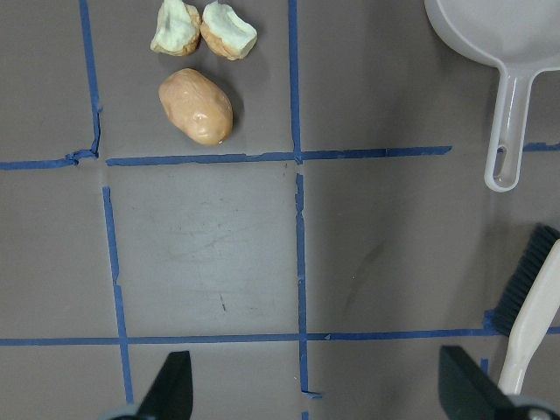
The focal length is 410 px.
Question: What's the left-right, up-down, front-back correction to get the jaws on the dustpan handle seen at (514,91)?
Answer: 8.7 in right, 5.9 in up and 10.6 in forward from the fingertips.

